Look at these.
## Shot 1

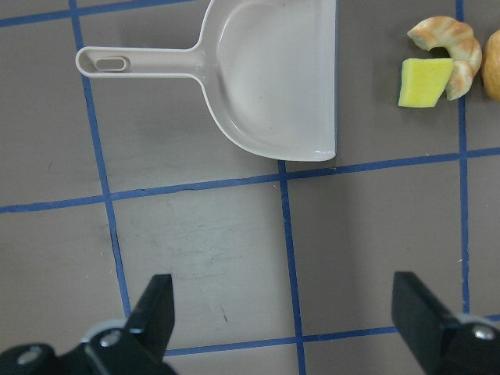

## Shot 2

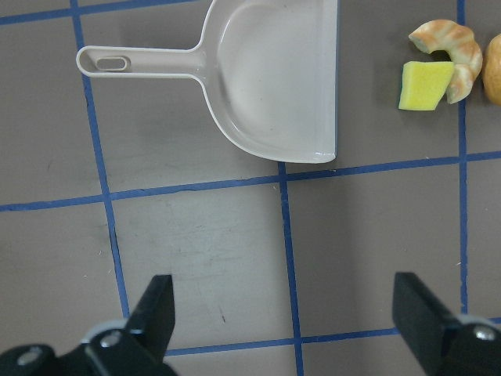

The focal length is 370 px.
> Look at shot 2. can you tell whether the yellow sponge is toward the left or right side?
right
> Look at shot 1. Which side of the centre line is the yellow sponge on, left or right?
right
